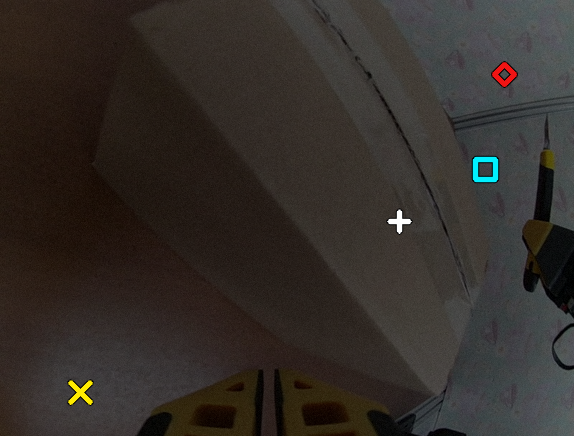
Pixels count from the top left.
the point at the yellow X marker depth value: 0.159 m
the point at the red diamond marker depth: 0.474 m
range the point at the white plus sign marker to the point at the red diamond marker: 0.728 m
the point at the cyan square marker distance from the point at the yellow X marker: 0.922 m
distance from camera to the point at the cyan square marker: 0.655 m
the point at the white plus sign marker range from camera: 0.110 m
